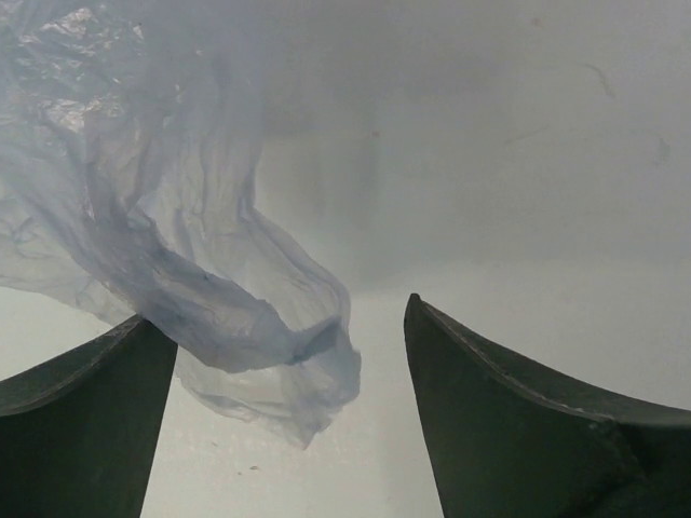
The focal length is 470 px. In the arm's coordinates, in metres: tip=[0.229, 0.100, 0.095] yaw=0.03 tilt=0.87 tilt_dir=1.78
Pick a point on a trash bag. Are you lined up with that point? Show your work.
Trash bag: at (266, 336)
Going straight down, the gripper lands at: (326, 286)
Error right in the picture ≈ -0.006 m
Error up in the picture ≈ -0.008 m
Picture right, in the arm's axes = (cos(yaw), sin(yaw)) = (cos(0.03), sin(0.03)) = (1.000, 0.030)
Picture up, in the arm's axes = (-sin(yaw), cos(yaw)) = (-0.030, 1.000)
Move = error right × picture right + error up × picture up = -0.006 × (1.000, 0.030) + (-0.008) × (-0.030, 1.000) = (-0.006, -0.008) m
New position = tip + move = (0.229, 0.100) + (-0.006, -0.008) = (0.223, 0.092) m
Distance to move = √((-0.006)² + (-0.008)²) = 0.010 m
Lined up (within 0.02 m)? 0.010 < 0.02, so yes
